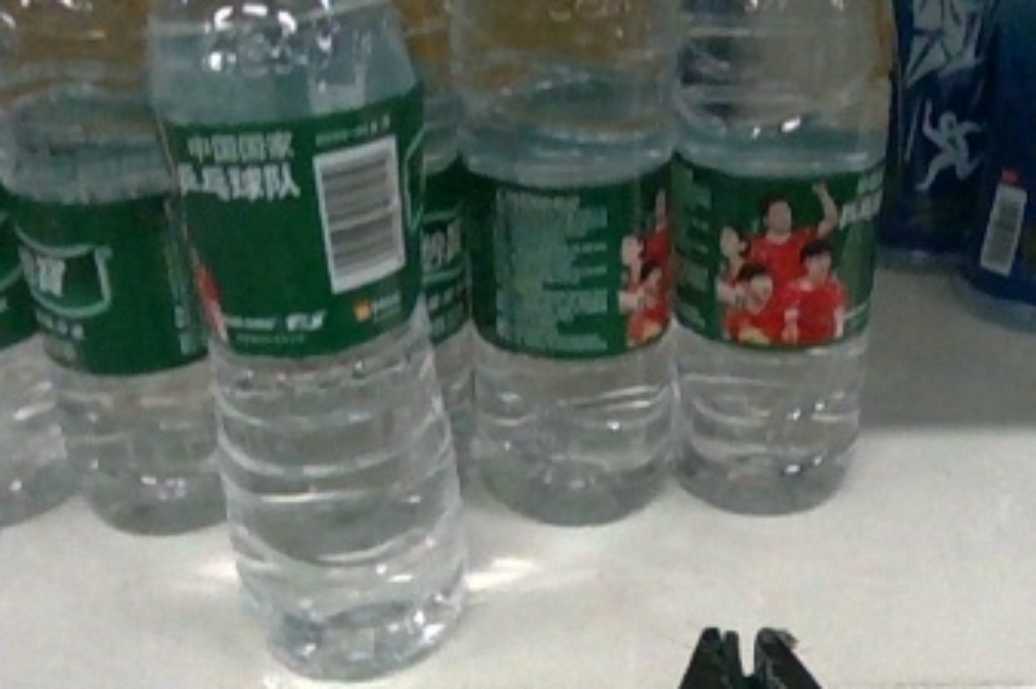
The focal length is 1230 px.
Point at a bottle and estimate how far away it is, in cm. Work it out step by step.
Location: (283, 90)
Opposite edges: (185, 219), (420, 177)
Apparent size = sqrt((420 - 185)**2 + (219 - 177)**2) = 239 px
Actual size ~ 5.2 cm
Depth = focal length * actual size / apparent size = 1230 * 5.2 / 239 = 26.8 cm
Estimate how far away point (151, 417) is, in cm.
36.9
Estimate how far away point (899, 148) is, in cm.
54.1
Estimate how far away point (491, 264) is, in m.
0.36
